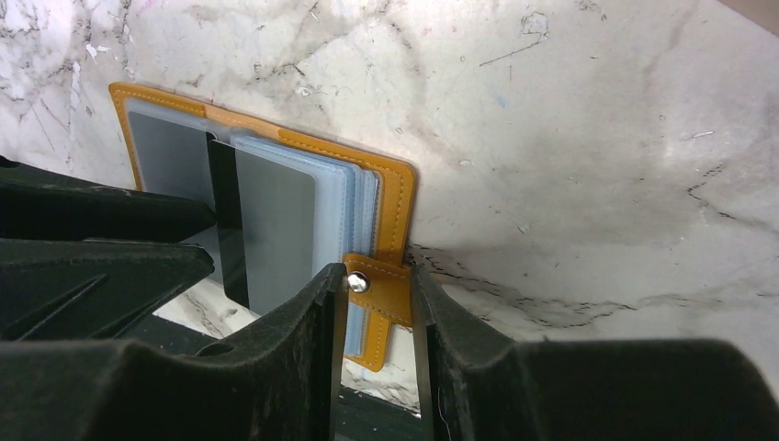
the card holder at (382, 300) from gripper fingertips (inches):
0.8
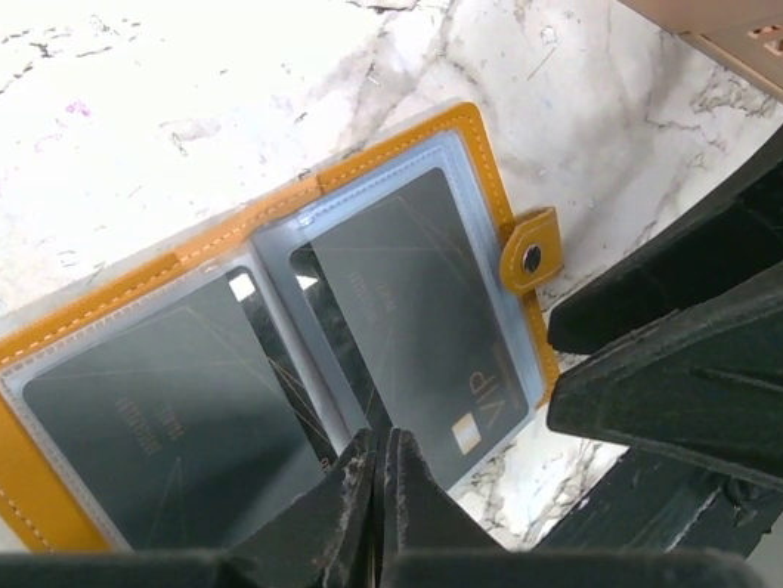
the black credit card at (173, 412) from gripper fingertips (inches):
1.9
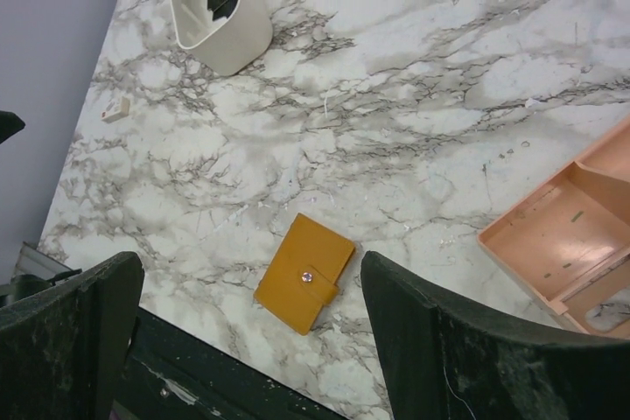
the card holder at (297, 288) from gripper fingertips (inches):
9.5
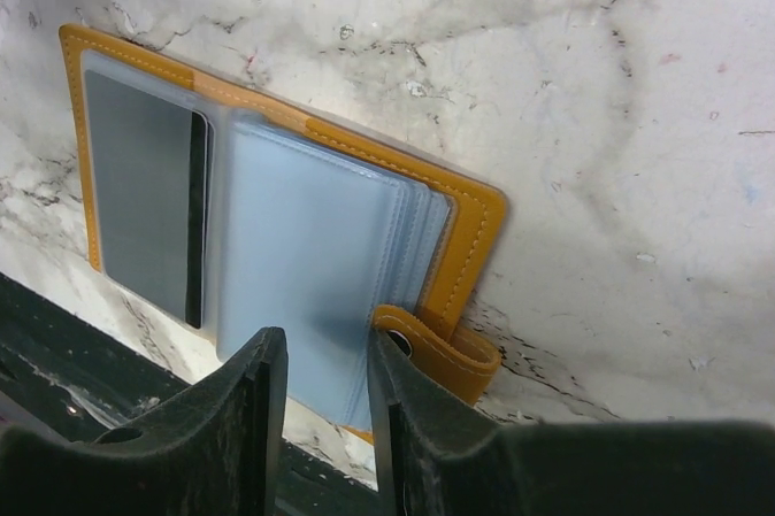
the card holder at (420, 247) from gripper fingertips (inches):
1.6
